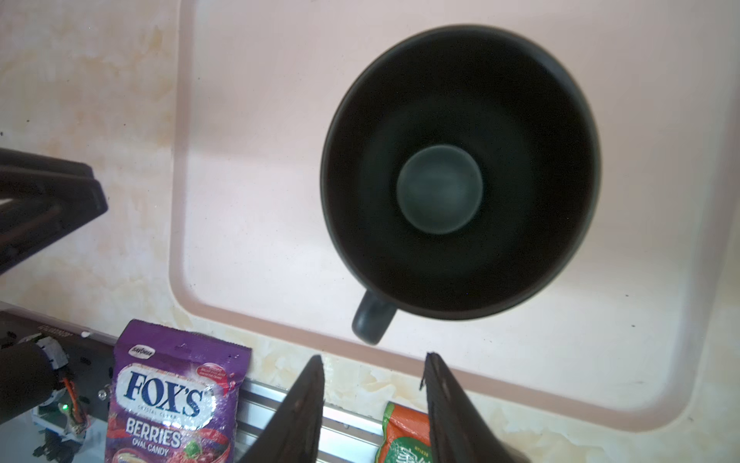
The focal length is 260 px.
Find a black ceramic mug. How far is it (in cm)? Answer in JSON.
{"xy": [461, 159], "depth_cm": 16.5}
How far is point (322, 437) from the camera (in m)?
0.22
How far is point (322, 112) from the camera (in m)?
0.20
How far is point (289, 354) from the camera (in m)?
0.22
